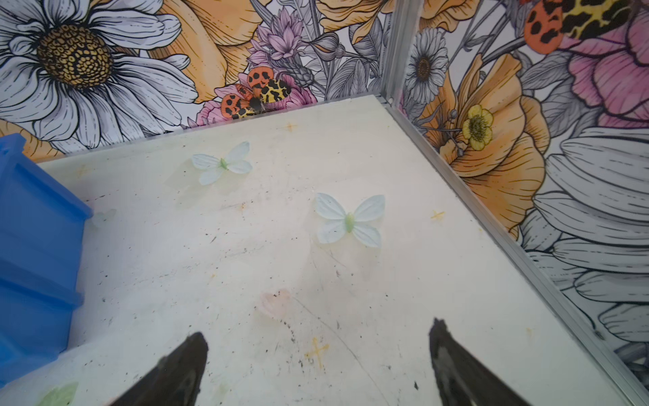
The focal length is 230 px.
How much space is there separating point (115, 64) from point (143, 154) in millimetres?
138

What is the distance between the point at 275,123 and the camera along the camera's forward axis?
454 mm

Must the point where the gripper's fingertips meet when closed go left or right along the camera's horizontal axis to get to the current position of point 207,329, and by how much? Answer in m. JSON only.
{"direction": "left", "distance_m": 0.119}

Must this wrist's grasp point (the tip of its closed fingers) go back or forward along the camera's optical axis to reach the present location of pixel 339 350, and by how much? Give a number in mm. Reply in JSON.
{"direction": "forward", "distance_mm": 134}

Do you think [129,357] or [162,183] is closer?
[129,357]

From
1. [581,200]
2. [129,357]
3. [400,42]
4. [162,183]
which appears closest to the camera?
[129,357]

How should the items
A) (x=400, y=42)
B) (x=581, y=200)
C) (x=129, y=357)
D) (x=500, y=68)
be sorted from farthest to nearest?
(x=400, y=42)
(x=500, y=68)
(x=581, y=200)
(x=129, y=357)

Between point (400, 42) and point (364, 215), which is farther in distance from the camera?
point (400, 42)

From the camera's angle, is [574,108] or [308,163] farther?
[308,163]

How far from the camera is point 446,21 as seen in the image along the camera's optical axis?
0.365 meters

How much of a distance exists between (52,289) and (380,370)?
341mm

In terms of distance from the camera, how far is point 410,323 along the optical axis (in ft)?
0.784

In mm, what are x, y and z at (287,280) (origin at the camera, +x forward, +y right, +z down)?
(271, -37, 75)

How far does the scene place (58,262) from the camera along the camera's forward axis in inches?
10.31

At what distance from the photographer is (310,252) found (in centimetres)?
29.0

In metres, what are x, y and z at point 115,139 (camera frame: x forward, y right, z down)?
(0.463, -0.415, -0.140)

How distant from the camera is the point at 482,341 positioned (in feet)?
0.747

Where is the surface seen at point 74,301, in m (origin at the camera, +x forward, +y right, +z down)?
(0.253, -0.274, 0.093)

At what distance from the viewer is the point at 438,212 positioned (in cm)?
31.9

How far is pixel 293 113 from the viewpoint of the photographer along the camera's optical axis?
47.2 cm

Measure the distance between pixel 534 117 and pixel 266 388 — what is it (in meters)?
0.416

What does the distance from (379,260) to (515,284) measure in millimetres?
153

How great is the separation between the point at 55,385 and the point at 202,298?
0.145 metres

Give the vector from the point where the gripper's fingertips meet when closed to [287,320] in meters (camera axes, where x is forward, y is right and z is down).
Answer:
(0.151, -0.033, 0.058)

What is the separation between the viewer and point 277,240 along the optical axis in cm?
30.3

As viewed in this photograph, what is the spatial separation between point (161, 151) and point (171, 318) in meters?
0.301

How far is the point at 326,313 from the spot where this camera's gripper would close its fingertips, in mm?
163
